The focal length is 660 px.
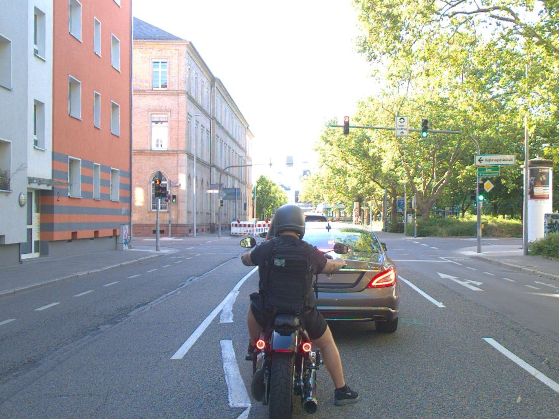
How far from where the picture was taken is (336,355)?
5.40 meters

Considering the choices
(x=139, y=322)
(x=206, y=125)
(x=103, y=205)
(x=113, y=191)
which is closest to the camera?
(x=139, y=322)

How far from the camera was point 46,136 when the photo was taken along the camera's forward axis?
21.8m

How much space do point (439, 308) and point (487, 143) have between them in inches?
1595

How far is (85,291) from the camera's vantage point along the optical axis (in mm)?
14156

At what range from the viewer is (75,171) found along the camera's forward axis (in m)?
25.0

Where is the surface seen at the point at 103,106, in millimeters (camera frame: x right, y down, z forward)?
(-7193, -4023, 27536)

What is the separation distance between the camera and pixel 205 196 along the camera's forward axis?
2281 inches

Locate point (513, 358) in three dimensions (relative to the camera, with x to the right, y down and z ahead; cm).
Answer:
(259, 158, 717)

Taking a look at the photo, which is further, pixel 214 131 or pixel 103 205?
pixel 214 131

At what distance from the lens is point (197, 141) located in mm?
54247

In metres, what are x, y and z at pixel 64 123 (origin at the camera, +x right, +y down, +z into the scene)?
(-7.39, -2.83, 23.24)

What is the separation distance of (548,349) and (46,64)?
18691 mm

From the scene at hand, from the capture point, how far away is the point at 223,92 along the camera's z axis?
65777 millimetres

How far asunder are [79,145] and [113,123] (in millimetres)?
5432

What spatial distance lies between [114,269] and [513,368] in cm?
1602

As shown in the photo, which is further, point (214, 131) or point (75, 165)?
point (214, 131)

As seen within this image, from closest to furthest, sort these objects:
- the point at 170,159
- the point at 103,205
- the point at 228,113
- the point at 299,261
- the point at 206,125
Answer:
the point at 299,261
the point at 103,205
the point at 170,159
the point at 206,125
the point at 228,113

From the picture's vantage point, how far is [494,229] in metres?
51.1

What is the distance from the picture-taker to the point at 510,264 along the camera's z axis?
22.3 m

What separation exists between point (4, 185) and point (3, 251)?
1791mm

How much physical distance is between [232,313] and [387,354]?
381 cm
